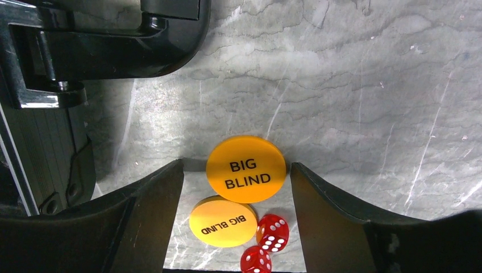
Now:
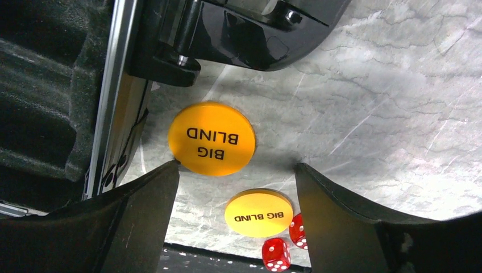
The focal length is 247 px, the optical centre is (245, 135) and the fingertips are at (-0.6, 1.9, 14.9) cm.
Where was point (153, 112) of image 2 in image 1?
[91, 147]
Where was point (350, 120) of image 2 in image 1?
[264, 112]
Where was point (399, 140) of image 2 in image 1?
[324, 120]
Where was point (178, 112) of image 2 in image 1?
[112, 141]
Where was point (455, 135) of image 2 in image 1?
[379, 102]
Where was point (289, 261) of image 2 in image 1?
[268, 269]
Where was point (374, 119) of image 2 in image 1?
[287, 106]
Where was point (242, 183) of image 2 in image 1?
[195, 196]
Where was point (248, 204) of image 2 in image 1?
[206, 214]
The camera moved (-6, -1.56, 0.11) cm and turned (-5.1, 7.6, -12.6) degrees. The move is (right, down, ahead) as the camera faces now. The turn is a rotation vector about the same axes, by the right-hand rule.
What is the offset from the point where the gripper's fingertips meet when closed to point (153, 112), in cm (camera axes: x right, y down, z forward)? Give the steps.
In image 1: (91, 147)
Lens distortion: small
With the camera's turn undone = (91, 147) rotated by (5.1, -7.6, 12.6) degrees = (44, 84)
Parallax in x = 44 - 153 = -109 px
Pixels from centre = 44 - 245 = -201 px
Depth = (focal length * move right - pixels from centre * move ahead) / parallax = (247 * (-6) - (-201) * 0.11) / (-109) = (-1482 - (-22.11)) / (-109) = -1459.89 / (-109) = 13.4 cm
Right of the camera = (x - centre x) * depth / focal length = (153 - 245) * 13.4 / 247 = -5.0 cm
Down from the camera = (y - centre y) * depth / focal length = (112 - 135) * 13.4 / 247 = -1.2 cm
Offset = (right, down, depth) - fingertips = (-5.0, -1.2, 13.4) - (-0.6, 1.9, 14.9) = (-4.4, -3.1, -1.5) cm
If I closed now, would that point be between the fingertips? no
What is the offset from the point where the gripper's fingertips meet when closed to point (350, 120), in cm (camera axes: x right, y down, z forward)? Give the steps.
In image 1: (264, 112)
Lens distortion: small
With the camera's turn undone = (264, 112) rotated by (5.1, -7.6, 12.6) degrees = (238, 91)
Parallax in x = 238 - 350 = -112 px
Pixels from centre = 238 - 245 = -7 px
Depth = (focal length * move right - pixels from centre * move ahead) / parallax = (247 * (-6) - (-7) * 0.11) / (-112) = (-1482 - (-0.77)) / (-112) = -1481.23 / (-112) = 13.2 cm
Right of the camera = (x - centre x) * depth / focal length = (350 - 245) * 13.2 / 247 = 5.6 cm
Down from the camera = (y - centre y) * depth / focal length = (120 - 135) * 13.2 / 247 = -0.8 cm
Offset = (right, down, depth) - fingertips = (5.6, -0.8, 13.2) - (-0.6, 1.9, 14.9) = (6.2, -2.7, -1.7) cm
If I closed now, would that point be between the fingertips? no
